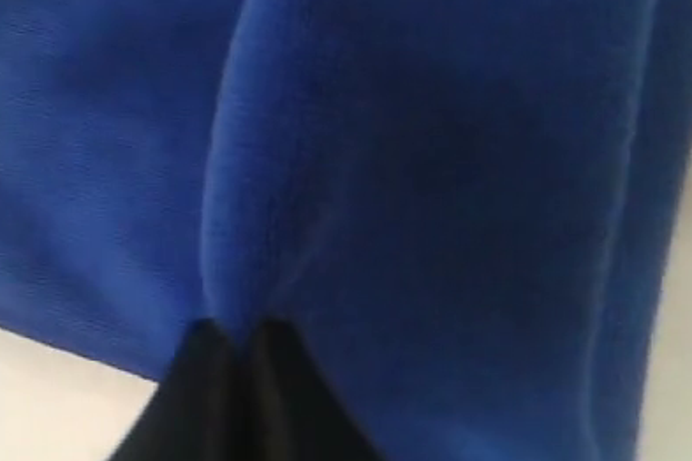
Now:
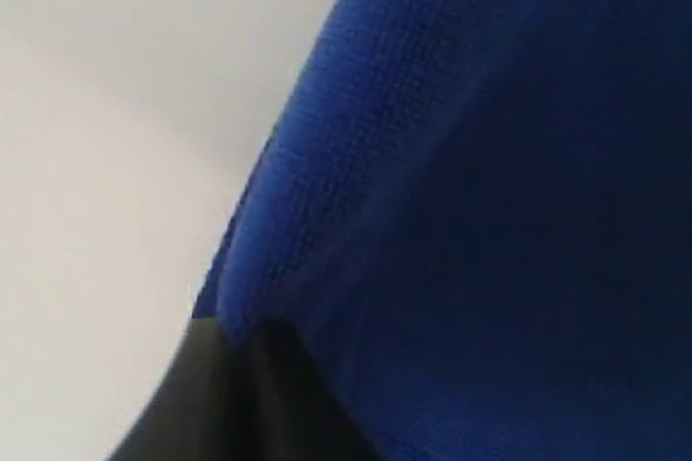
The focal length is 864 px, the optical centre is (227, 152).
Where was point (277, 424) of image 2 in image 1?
on the gripper
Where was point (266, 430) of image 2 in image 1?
on the gripper
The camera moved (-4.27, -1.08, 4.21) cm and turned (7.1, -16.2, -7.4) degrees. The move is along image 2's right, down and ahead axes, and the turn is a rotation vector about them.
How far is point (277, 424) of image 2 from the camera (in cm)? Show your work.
Same point in image 1: it moves with the camera, so can't triangulate
Depth ≈ 8.8 cm
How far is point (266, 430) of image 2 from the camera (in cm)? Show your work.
Same point in image 1: it moves with the camera, so can't triangulate
Depth ≈ 8.8 cm
